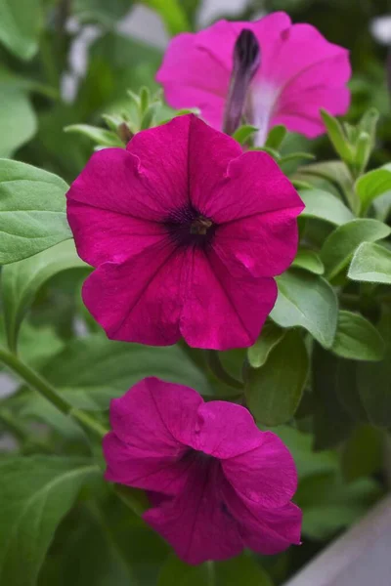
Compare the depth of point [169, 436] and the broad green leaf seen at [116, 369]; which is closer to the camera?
Looking at point [169, 436] and the broad green leaf seen at [116, 369], the camera sits closer to point [169, 436].
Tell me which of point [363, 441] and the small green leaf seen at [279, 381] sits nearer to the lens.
In the comparison between point [363, 441] and the small green leaf seen at [279, 381], the closer to the camera is the small green leaf seen at [279, 381].
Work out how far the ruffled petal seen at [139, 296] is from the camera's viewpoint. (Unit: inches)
Measured from the camera, the ruffled petal seen at [139, 296] is 12.4 in away.
